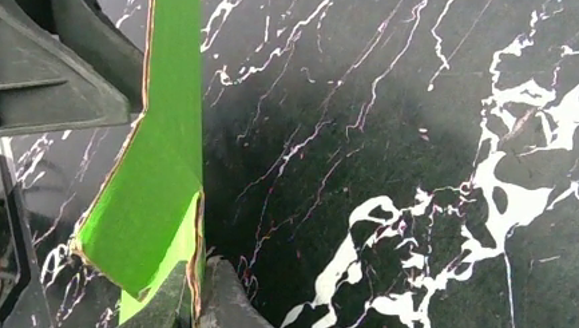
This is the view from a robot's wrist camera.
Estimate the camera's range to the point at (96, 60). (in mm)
336 mm
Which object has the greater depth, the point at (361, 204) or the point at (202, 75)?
The point at (202, 75)
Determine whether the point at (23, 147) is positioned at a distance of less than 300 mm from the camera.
No
